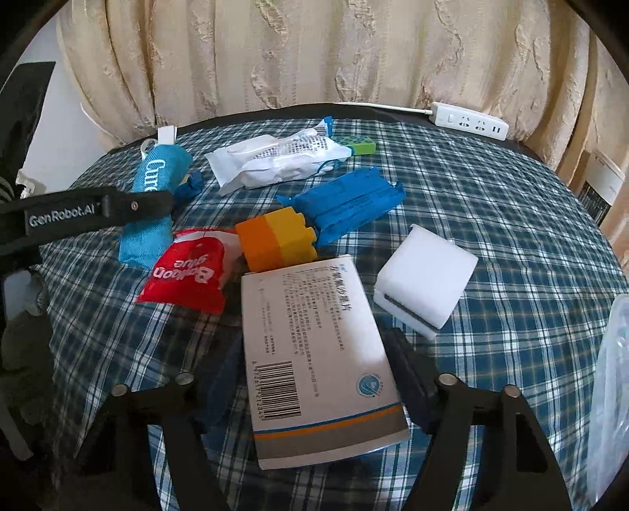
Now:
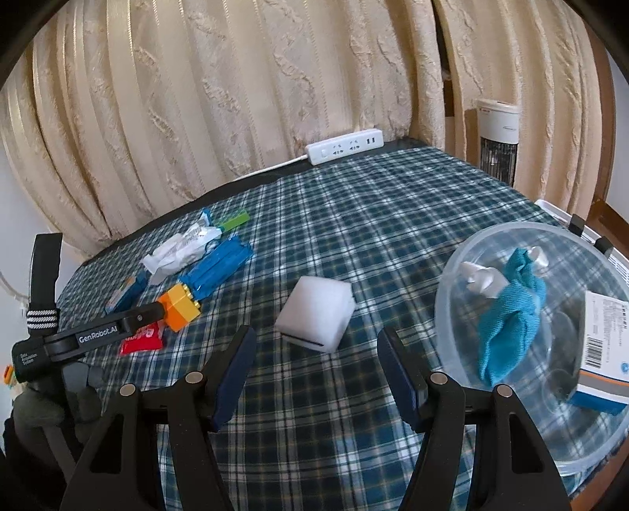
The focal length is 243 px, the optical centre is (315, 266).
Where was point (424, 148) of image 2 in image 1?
[543, 165]
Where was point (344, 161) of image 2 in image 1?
[471, 138]
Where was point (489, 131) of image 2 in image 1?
[596, 181]
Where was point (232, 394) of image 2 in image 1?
on the gripper
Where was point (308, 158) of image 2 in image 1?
[431, 115]
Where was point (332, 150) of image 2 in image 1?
[459, 120]
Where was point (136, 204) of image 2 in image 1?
[201, 93]
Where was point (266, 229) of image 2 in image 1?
[405, 176]
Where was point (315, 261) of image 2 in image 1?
[489, 252]
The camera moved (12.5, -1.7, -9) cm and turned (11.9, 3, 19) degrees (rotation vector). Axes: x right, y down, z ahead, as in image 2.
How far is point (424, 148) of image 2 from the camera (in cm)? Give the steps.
Same point in image 1: (543, 165)
Lens distortion: too large to triangulate
Depth ≈ 45.4 cm
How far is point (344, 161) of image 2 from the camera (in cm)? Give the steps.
Same point in image 1: (471, 138)
Lens distortion: too large to triangulate
Depth ≈ 47.7 cm
